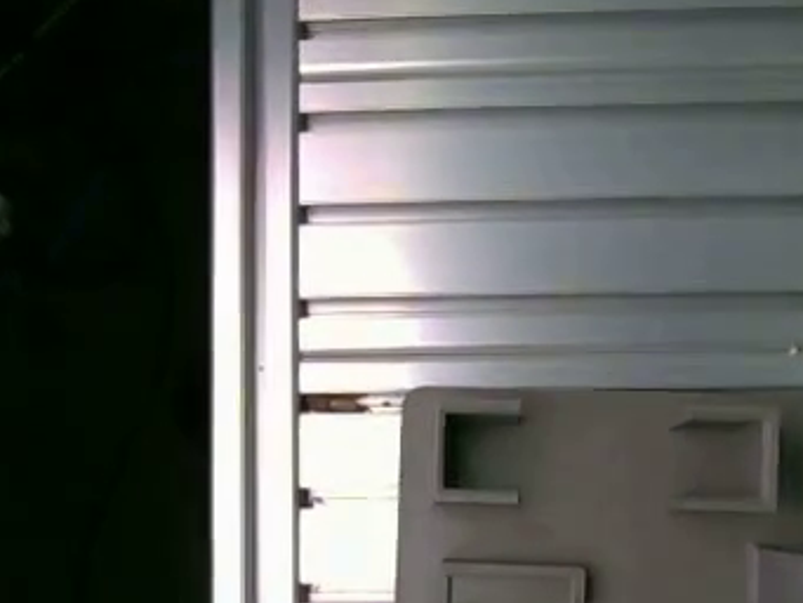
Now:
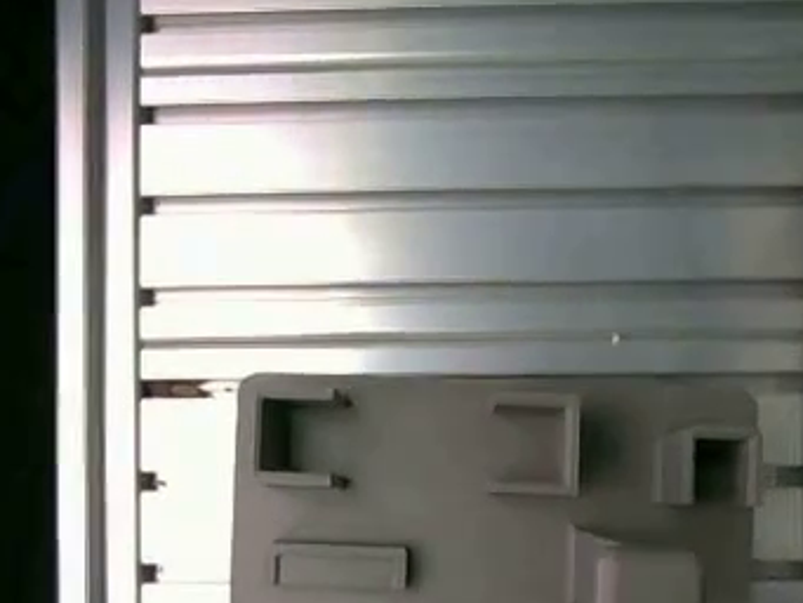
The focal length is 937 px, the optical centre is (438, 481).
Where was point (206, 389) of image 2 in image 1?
[364, 404]
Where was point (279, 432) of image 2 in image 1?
[450, 447]
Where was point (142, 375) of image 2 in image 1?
[300, 389]
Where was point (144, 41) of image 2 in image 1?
[303, 47]
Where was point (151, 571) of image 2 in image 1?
[307, 591]
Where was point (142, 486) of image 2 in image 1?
[300, 503]
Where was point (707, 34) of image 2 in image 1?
out of view
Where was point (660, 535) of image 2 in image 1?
out of view
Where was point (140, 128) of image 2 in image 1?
[298, 135]
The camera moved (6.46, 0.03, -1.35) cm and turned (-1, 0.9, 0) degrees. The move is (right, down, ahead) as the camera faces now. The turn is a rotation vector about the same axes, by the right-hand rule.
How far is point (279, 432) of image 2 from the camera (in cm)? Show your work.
In image 1: (450, 447)
Lens distortion: small
Corrected for the turn = (450, 447) rotated by (1, -0.9, 0) degrees = (435, 431)
Parallax in x = 435 − 279 = 156 px
Pixels from centre = 435 − 438 = -3 px
Depth = (focal length × move right − pixels from centre × move ahead) / parallax = (937 × 6.46 − (-3) × (-1.35)) / 156 = (6053.02 − 4.05) / 156 = 6048.97 / 156 = 38.8 cm
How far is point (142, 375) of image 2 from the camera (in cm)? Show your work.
In image 1: (300, 389)
Lens distortion: small
Corrected for the turn = (300, 389) rotated by (1, -0.9, 0) degrees = (285, 372)
Parallax in x = 285 − 142 = 143 px
Pixels from centre = 285 − 438 = -153 px
Depth = (focal length × move right − pixels from centre × move ahead) / parallax = (937 × 6.46 − (-153) × (-1.35)) / 143 = (6053.02 − 206.55) / 143 = 5846.47 / 143 = 40.9 cm
